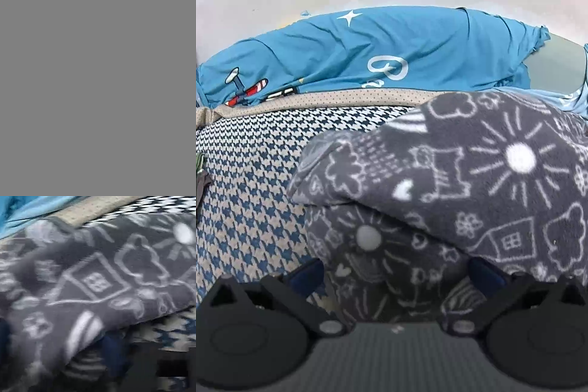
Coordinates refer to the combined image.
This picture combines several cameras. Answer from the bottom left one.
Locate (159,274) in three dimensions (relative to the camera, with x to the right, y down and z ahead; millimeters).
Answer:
(37, -11, 159)

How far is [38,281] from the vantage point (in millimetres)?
142

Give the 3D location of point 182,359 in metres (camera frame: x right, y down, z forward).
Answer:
(0.029, 0.022, 0.086)

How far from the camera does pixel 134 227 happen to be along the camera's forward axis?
161 mm

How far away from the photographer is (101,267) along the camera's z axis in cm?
15.0

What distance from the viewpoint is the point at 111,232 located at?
0.156 m

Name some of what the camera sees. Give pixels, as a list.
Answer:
- grey doodle-print fleece garment (84, 280)

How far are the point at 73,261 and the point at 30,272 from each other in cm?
2.4

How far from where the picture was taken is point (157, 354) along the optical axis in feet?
0.293

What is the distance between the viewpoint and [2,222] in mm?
370

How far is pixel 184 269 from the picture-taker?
0.553 ft

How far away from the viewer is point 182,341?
21.4 cm
